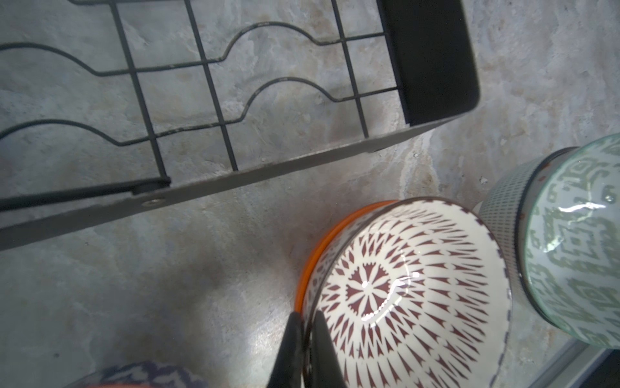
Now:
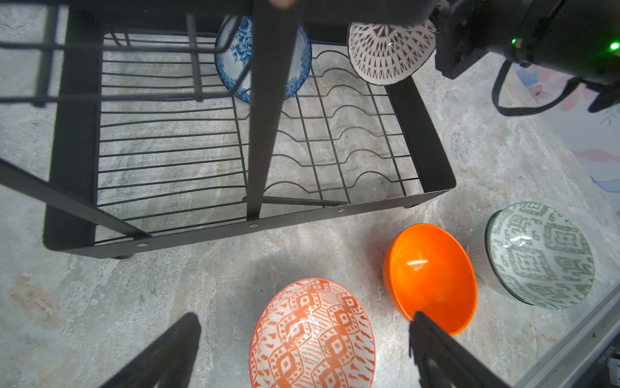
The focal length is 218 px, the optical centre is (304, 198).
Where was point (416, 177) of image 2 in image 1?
[393, 85]
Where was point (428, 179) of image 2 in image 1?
[415, 90]
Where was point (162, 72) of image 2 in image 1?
out of view
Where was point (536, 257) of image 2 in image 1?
[596, 232]
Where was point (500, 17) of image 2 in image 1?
out of view
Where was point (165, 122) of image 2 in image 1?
out of view
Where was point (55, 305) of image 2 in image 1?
out of view
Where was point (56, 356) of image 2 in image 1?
out of view
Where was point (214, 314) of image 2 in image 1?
out of view
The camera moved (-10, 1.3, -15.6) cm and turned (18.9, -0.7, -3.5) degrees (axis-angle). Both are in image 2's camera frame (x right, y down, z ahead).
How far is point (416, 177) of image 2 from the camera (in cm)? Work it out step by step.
Match in image 1: (393, 85)
Lens distortion: small, but non-square pixels can throw off triangulation
Estimated depth ≈ 35.4 cm
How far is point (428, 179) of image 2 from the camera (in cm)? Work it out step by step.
Match in image 1: (415, 90)
Lens distortion: small, but non-square pixels can throw off triangulation
Estimated depth ≈ 31.0 cm
